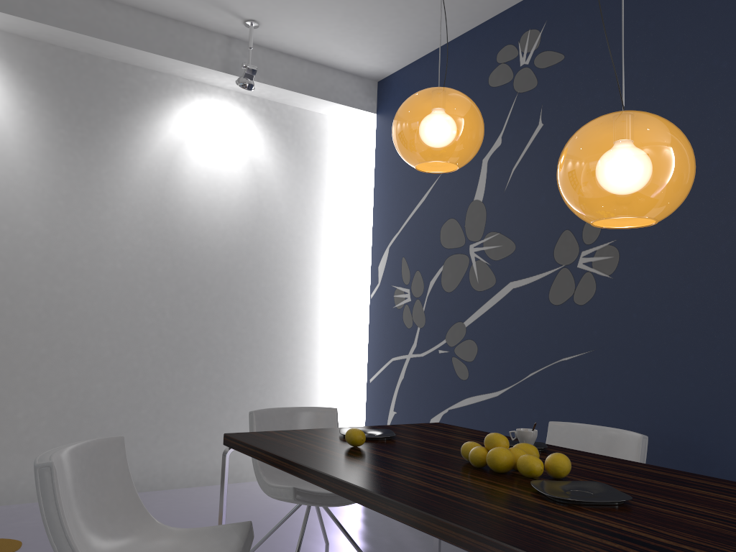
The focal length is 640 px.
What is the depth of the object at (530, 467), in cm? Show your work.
Edge pixels: (516, 466), (543, 466)
True span ≈ 8.3 cm
Apparent span = 543 - 516 = 27 px
Depth = focal length * true span / apparent span = 640 * 8.3 / 27 = 196.7 cm
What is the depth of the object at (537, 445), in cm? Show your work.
Edge pixels: (510, 442), (548, 447)
True span ≈ 14.8 cm
Apparent span = sqrt((548 - 510)^2 + (447 - 442)^2) = 38 px
Depth = focal length * true span / apparent span = 640 * 14.8 / 38 = 249.3 cm
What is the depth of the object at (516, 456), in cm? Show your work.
Edge pixels: (525, 451), (513, 467)
True span ≈ 6.1 cm
Apparent span = sqrt((525 - 513)^2 + (467 - 451)^2) = 20 px
Depth = focal length * true span / apparent span = 640 * 6.1 / 20 = 195.2 cm
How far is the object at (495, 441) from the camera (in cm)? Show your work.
Edge pixels: (483, 441), (508, 441)
True span ≈ 8.1 cm
Apparent span = 508 - 483 = 25 px
Depth = focal length * true span / apparent span = 640 * 8.1 / 25 = 207.4 cm
